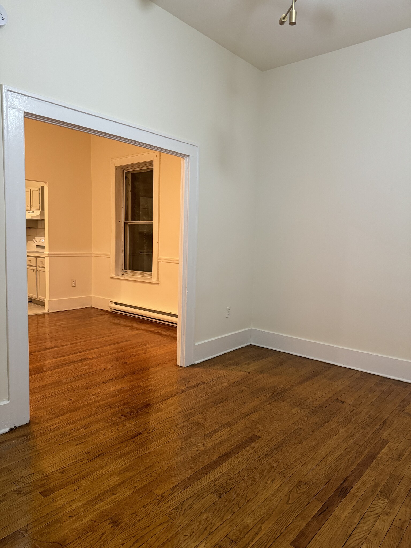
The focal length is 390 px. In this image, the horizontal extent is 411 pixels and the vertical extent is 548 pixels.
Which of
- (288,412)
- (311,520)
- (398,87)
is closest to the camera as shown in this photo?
(311,520)

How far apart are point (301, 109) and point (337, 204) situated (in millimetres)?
1129

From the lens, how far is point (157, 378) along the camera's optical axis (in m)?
3.47

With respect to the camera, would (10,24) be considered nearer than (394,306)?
Yes

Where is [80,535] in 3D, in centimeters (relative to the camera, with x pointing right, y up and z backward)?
(-53, -111, -163)

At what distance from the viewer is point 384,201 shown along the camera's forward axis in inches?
144

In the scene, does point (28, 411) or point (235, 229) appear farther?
point (235, 229)

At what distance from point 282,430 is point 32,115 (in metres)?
2.65

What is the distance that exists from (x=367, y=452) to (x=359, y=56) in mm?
3512

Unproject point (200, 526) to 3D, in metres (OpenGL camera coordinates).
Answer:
(-0.02, -1.12, -1.71)

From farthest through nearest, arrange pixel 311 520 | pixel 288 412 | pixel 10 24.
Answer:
pixel 288 412 → pixel 10 24 → pixel 311 520

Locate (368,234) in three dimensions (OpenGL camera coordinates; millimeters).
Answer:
(1586, 385, -3758)

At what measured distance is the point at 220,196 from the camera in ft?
13.3

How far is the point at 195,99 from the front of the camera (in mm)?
3645

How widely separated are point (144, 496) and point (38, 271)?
209 inches

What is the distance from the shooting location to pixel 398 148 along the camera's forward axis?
3.55 meters

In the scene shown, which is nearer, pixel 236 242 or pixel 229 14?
pixel 229 14

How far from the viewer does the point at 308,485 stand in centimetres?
203

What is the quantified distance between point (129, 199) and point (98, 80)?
3.47 m

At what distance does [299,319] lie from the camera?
429cm

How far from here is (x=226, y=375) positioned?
3.61 meters

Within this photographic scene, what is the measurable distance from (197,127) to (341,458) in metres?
3.01

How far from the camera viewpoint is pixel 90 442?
2375mm
